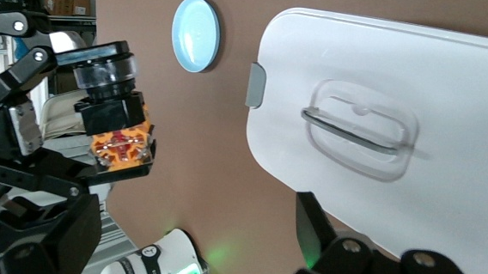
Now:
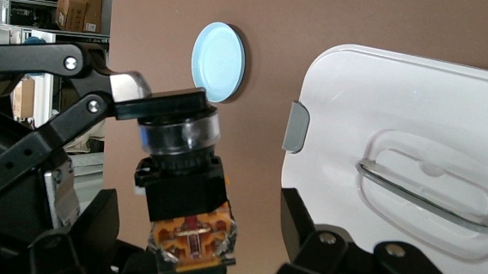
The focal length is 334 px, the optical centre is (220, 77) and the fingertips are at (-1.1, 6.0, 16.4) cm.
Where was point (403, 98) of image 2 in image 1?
[338, 51]
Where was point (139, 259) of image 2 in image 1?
[87, 170]
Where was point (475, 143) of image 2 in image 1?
[392, 84]
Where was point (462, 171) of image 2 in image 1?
[383, 109]
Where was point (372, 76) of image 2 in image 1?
[314, 34]
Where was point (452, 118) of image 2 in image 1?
[375, 64]
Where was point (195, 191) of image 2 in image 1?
[117, 112]
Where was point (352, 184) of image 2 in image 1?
[303, 130]
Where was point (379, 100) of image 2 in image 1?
[320, 54]
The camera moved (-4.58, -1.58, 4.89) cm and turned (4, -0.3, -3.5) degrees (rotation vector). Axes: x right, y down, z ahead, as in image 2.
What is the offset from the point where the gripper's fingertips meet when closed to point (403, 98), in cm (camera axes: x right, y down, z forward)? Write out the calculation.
Same point in image 1: (338, 51)
Lens distortion: small
Without the rotation = (338, 51) rotated by (-4, 0.3, 3.5) degrees = (340, 82)
Disparity in x = 340 - 403 = -63 px
Pixels from centre = 340 - 220 = 120 px
Depth = (focal length * move right - pixels from centre * move ahead) / disparity = (334 * (-4.58) - 120 * 4.89) / (-63) = (-1529.72 - 586.8) / (-63) = -2116.52 / (-63) = 33.6 cm
Right of the camera ~ 18.6 cm
Down from the camera ~ 2.1 cm
From the fingertips = (right, down, depth) - fingertips = (18.6, 2.1, 33.6) - (-1.1, 6.0, 16.4) = (19.7, -3.9, 17.2) cm
Between the fingers? no
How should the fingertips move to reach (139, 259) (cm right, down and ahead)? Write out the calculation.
Same point in image 1: (87, 170)
Lens distortion: small
Without the rotation = (87, 170) rotated by (-4, 0.3, 3.5) degrees = (80, 187)
Disparity in y = 187 - 259 = -72 px
Pixels from centre = 187 - 77 = 110 px
Depth = (focal length * move down - pixels from centre * move ahead) / disparity = (334 * (-1.58) - 110 * 4.89) / (-72) = (-527.72 - 537.9) / (-72) = -1065.62 / (-72) = 14.8 cm
Right of the camera = (x - centre x) * depth / focal length = (139 - 220) * 14.8 / 334 = -3.6 cm
Down from the camera = (y - centre y) * depth / focal length = (259 - 77) * 14.8 / 334 = 8.1 cm
From the fingertips = (right, down, depth) - fingertips = (-3.6, 8.1, 14.8) - (-1.1, 6.0, 16.4) = (-2.5, 2.1, -1.6) cm
Between the fingers? no
